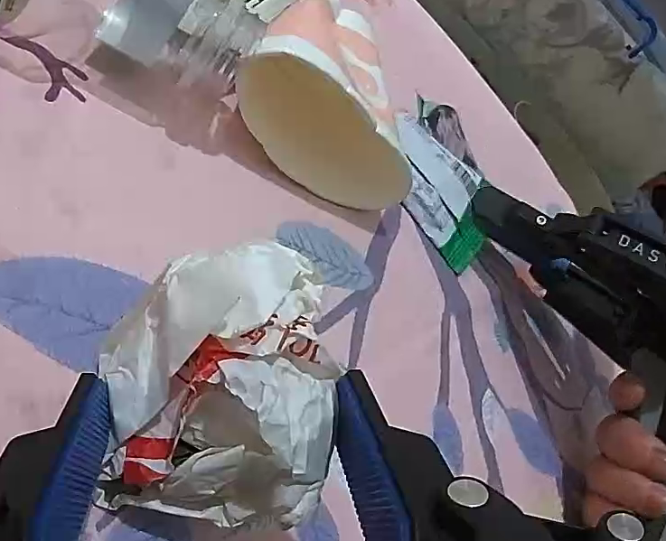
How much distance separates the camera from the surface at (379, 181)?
8.9 inches
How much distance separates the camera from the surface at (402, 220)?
10.4 inches
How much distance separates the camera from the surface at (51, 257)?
5.5 inches
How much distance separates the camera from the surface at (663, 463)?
8.4 inches
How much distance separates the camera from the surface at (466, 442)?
8.7 inches
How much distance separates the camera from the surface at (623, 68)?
22.2 inches
